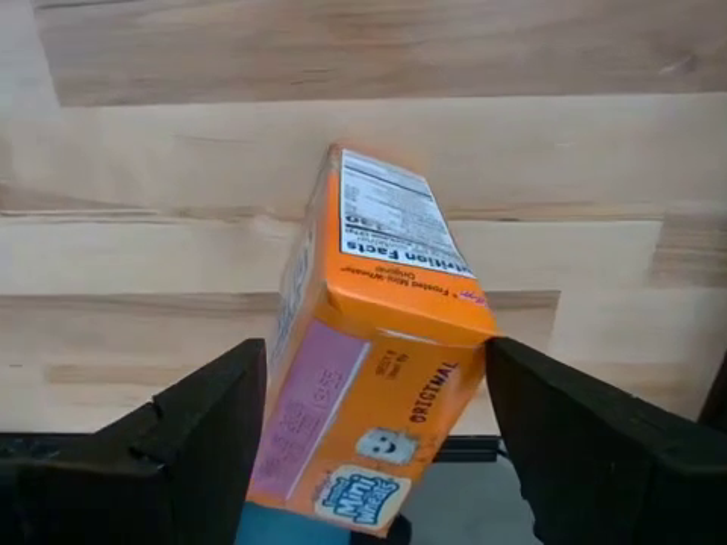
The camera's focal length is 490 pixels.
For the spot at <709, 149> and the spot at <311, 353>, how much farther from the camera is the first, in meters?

The additional distance from the camera to the spot at <709, 149>, beyond the spot at <311, 353>, is 0.106 meters.

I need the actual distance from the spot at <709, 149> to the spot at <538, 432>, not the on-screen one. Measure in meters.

A straight line from the spot at <709, 149> to the spot at <538, 432> would be 0.185 meters long.

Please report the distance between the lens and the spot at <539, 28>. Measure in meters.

In this image, the depth of the spot at <539, 28> is roughly 0.185 meters.

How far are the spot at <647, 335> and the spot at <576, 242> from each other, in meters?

The segment joining the spot at <647, 335> and the spot at <576, 242> has a length of 0.070 meters.

